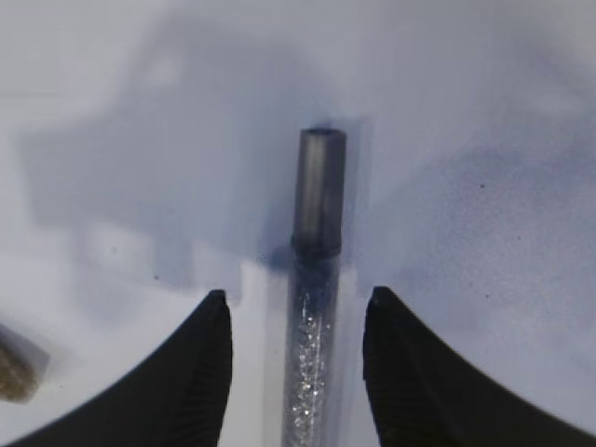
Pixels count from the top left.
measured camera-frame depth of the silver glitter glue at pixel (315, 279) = 0.123 m
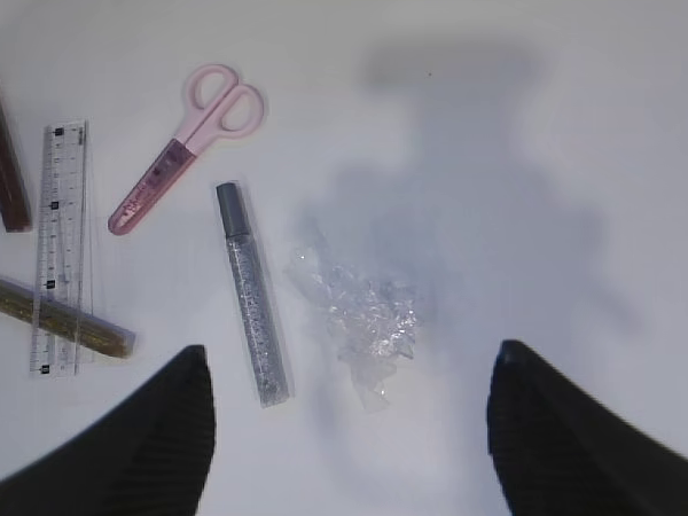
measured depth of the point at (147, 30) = 0.363 m
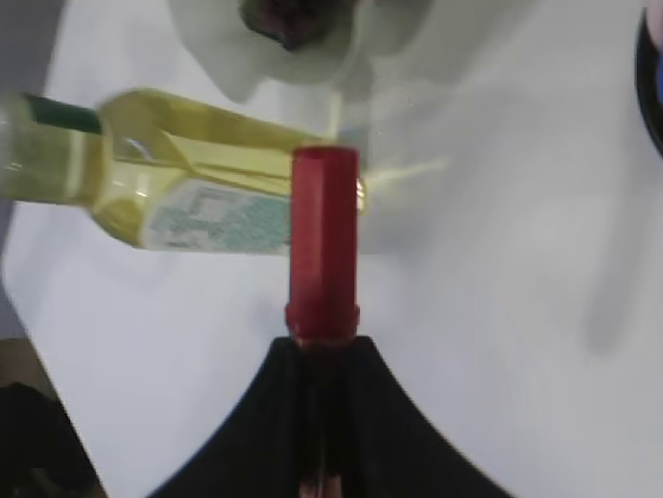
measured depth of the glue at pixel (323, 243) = 0.101 m
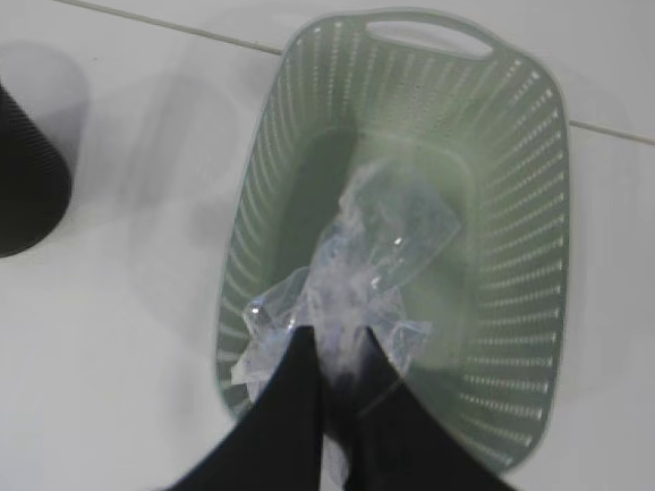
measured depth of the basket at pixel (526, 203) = 0.295 m
